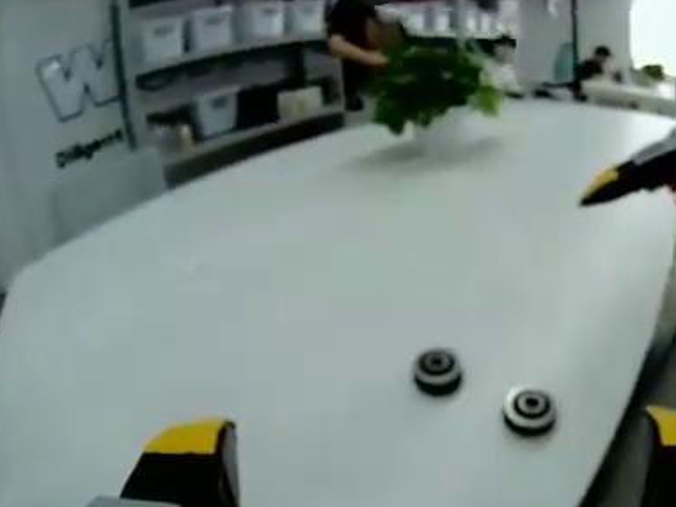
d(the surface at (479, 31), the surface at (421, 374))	401.8 cm.
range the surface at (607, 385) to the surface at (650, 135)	114.5 cm.
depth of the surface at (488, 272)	43.7 cm.
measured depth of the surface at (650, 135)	89.3 cm.
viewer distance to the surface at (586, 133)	96.2 cm.
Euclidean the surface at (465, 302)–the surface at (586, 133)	95.4 cm.
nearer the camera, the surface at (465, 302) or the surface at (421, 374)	The surface at (421, 374).
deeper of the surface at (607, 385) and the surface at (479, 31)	The surface at (479, 31).
